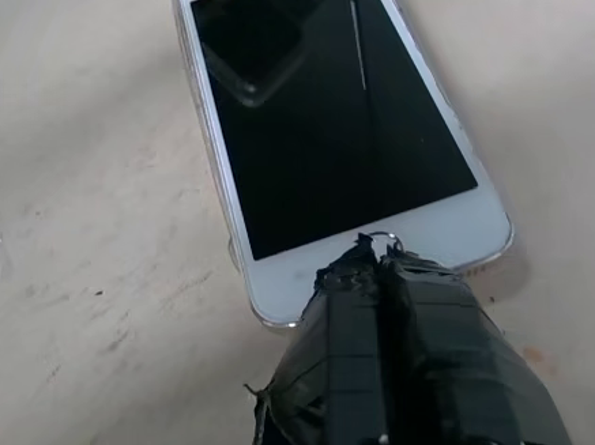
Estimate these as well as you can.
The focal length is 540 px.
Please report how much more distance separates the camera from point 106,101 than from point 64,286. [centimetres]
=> approximately 2.1 centimetres
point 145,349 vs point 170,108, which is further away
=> point 170,108
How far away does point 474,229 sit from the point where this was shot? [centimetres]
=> approximately 11.6 centimetres
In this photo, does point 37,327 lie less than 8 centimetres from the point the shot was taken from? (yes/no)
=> no
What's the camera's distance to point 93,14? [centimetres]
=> approximately 16.9 centimetres
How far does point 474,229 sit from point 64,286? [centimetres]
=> approximately 10.0 centimetres
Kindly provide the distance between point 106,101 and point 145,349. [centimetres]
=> approximately 7.4 centimetres
